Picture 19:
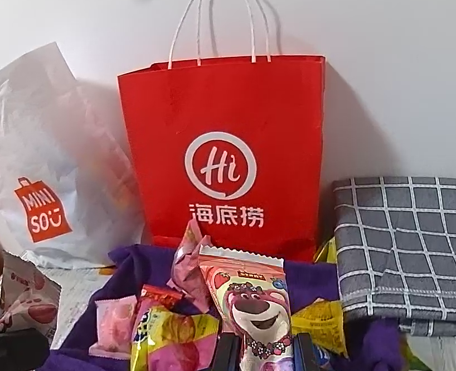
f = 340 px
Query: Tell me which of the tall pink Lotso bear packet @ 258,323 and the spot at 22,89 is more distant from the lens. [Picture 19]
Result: spot at 22,89
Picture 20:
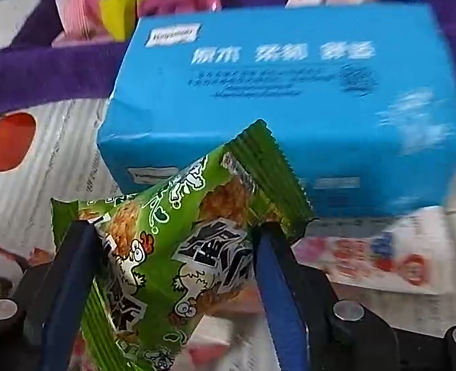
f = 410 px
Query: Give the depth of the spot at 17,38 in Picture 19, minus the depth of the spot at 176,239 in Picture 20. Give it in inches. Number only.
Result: 15.2
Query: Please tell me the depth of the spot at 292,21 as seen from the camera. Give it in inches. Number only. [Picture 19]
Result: 15.9
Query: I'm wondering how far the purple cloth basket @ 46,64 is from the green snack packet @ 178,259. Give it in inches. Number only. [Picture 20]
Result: 8.0
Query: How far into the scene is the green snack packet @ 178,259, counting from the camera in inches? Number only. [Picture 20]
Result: 4.0
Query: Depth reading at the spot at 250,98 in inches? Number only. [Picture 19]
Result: 13.8
